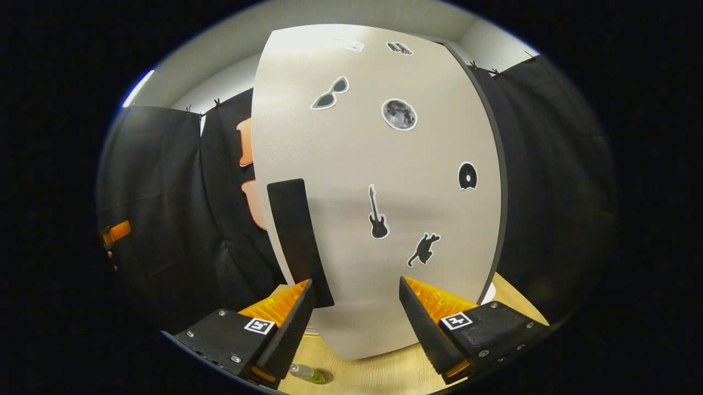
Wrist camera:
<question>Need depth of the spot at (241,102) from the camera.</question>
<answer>81.1 cm</answer>
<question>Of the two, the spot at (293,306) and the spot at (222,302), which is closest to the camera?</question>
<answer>the spot at (293,306)</answer>
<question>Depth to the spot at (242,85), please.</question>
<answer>86.5 cm</answer>
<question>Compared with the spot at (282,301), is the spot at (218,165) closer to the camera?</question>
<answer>no</answer>
